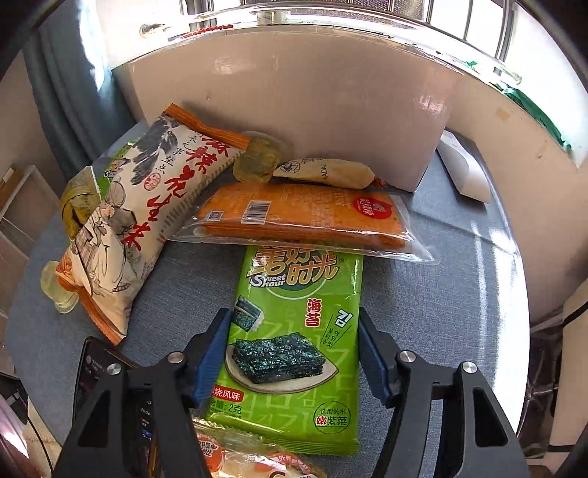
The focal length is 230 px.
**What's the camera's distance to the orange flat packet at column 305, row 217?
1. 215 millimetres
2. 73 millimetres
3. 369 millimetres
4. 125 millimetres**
4

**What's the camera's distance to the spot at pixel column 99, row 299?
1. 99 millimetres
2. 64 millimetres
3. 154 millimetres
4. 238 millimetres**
1

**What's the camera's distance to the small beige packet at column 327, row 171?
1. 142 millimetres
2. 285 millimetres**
1

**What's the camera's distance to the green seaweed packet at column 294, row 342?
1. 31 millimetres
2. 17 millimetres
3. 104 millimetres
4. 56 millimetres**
3

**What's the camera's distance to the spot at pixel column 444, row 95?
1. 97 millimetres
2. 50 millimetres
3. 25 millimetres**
1

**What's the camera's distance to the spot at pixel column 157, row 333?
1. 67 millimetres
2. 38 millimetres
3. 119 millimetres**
3

